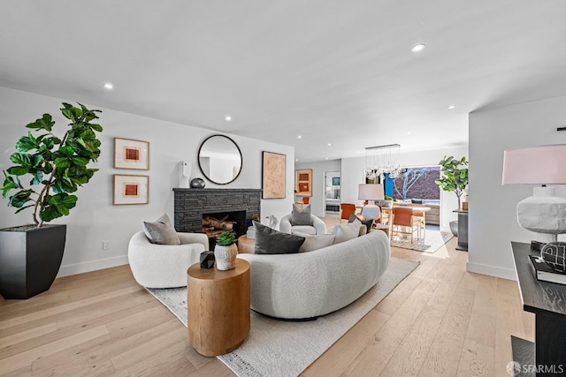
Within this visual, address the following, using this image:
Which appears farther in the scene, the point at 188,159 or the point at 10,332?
the point at 188,159

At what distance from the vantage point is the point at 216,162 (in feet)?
15.8

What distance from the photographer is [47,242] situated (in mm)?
2633

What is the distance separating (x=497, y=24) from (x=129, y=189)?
457cm

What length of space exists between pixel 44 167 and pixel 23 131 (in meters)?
0.81

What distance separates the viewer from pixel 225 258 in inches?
71.7

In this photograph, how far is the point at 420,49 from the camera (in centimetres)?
197

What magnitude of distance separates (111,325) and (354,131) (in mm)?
4643

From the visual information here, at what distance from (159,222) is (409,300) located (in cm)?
304

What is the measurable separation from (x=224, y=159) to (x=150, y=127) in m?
1.46

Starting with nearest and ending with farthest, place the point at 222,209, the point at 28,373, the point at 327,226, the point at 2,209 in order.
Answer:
1. the point at 28,373
2. the point at 2,209
3. the point at 222,209
4. the point at 327,226

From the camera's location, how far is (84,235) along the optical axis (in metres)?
3.33

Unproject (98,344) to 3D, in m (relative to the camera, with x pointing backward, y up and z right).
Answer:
(-1.81, -1.20, -1.42)

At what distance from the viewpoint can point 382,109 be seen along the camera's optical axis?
3.44 metres

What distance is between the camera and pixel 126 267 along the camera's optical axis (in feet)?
11.7

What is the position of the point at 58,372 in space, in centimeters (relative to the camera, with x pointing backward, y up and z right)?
(-153, -120, -146)

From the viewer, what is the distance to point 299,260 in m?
2.00

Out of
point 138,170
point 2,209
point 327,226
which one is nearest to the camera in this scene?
point 2,209

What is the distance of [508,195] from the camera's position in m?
3.22

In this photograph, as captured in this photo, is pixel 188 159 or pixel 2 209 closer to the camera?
pixel 2 209

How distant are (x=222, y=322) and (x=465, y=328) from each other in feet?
6.71

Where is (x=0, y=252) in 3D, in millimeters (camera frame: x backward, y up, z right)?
(-2457, -665, -2951)

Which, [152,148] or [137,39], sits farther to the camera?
[152,148]
